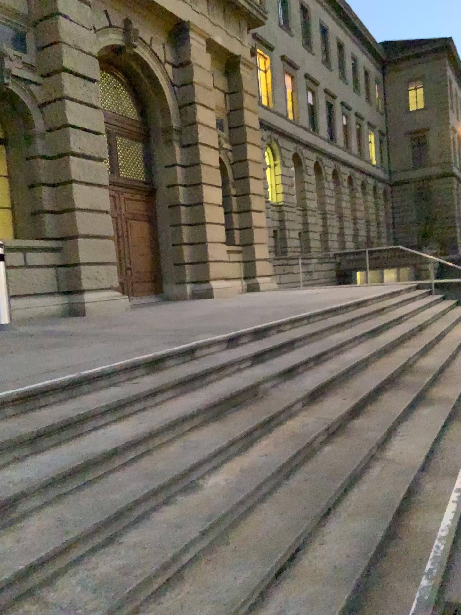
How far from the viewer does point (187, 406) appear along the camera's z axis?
3.48 meters

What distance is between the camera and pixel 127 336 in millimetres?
4742

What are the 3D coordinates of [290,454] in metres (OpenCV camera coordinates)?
(0.40, 1.00, 3.35)

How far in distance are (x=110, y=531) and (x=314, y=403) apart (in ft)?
7.52

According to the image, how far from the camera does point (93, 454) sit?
106 inches

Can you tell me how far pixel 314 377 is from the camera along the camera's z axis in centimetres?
442

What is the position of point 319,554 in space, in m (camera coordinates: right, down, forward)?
(0.44, 1.25, 2.52)

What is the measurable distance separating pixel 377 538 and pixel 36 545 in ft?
5.67

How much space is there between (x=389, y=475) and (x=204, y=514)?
153 cm

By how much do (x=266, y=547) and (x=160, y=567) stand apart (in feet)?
1.71

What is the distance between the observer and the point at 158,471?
2750 mm

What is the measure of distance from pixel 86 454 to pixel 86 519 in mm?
445

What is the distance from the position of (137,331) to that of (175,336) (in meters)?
0.46

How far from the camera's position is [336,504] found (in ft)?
9.79

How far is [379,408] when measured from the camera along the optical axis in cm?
452

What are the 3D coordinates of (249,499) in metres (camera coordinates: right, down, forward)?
(0.11, 1.09, 2.80)

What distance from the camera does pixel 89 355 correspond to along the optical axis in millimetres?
4031

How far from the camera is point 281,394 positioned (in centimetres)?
405
